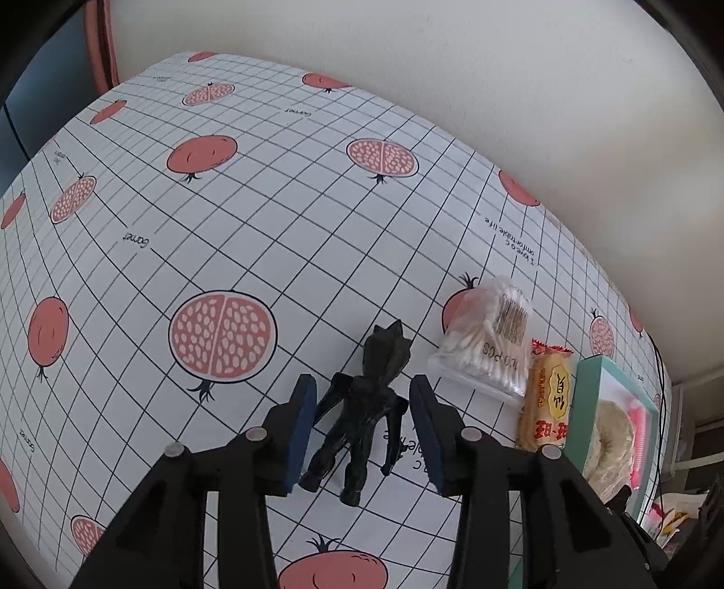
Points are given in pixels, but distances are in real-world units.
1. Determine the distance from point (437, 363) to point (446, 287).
6.6 cm
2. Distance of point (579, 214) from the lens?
30.0 cm
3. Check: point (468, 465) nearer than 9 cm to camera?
Yes
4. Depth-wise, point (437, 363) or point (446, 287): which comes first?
Point (437, 363)
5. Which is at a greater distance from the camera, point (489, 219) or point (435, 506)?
Point (489, 219)
